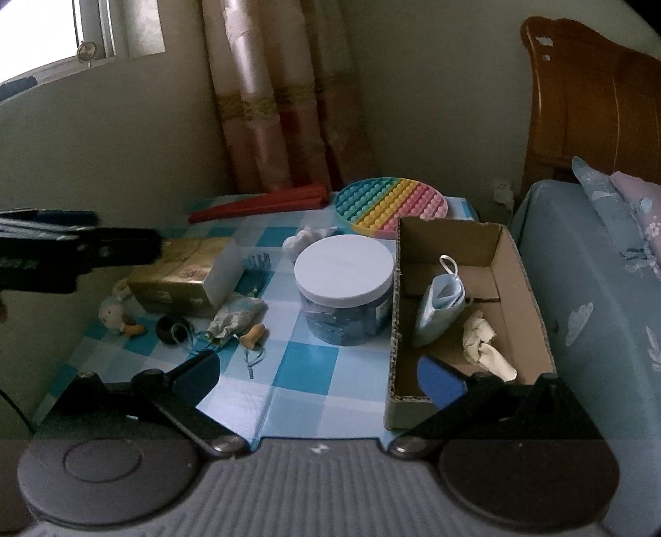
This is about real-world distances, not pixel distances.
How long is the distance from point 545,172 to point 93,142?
1262mm

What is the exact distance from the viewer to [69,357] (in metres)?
0.345

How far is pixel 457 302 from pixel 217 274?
27.1 cm

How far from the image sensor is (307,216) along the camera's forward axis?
1.753 feet

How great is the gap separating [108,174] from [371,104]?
0.984 m

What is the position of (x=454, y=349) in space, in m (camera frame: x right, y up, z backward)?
(0.136, -0.068, -0.287)

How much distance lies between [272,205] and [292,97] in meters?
0.294

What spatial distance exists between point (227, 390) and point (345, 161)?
0.808m

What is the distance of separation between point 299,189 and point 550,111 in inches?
35.77

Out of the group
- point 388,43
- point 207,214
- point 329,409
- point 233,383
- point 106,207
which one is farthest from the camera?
point 388,43

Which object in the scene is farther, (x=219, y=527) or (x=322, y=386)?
(x=322, y=386)

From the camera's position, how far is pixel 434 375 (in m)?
0.112

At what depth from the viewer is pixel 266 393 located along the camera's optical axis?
0.286 meters

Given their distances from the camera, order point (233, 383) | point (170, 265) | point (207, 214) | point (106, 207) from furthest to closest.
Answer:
point (207, 214)
point (106, 207)
point (170, 265)
point (233, 383)

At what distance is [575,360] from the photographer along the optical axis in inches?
20.26

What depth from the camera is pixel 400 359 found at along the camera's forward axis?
0.948 feet

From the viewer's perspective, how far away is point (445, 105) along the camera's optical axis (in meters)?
0.957

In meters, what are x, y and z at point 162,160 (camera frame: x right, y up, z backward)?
(-0.316, 0.247, -0.529)

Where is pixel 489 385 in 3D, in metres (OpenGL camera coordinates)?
(0.052, -0.031, -0.080)

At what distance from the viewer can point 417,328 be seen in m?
0.280

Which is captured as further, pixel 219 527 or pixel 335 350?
pixel 335 350

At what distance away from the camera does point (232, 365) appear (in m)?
0.315

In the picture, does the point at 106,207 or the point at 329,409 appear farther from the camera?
the point at 106,207
